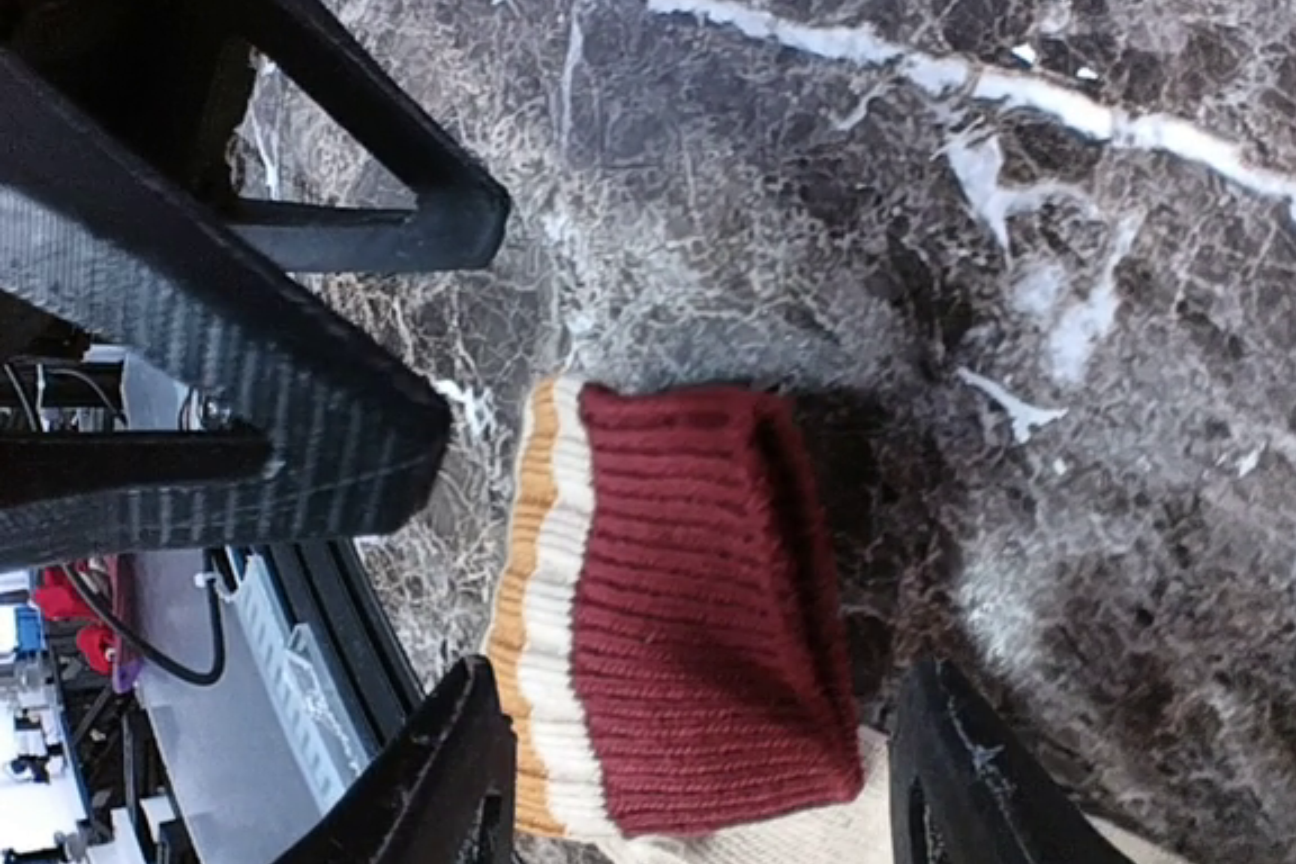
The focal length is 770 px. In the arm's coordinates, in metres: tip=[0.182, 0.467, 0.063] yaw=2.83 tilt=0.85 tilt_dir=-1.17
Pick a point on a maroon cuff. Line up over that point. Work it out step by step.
Maroon cuff: pixel (689, 631)
Spot straight below the gripper: (801, 638)
Offset right in the image ≈ -0.016 m
Offset up in the image ≈ -0.001 m
Image right, in the arm's axes = (cos(yaw), sin(yaw)) = (cos(2.83), sin(2.83)) = (-0.952, 0.307)
Image up, in the arm's axes = (-sin(yaw), cos(yaw)) = (-0.307, -0.952)
Move = offset right × image right + offset up × image up = -0.016 × (-0.952, 0.307) + (-0.001) × (-0.307, -0.952) = (0.016, -0.004) m
Target = tip + move = (0.182, 0.467) + (0.016, -0.004) = (0.198, 0.463) m
Length of the move = √(0.016² + (-0.004)²) = 0.016 m
Lined up before moving (within 0.02 m)? 0.016 < 0.02, so yes
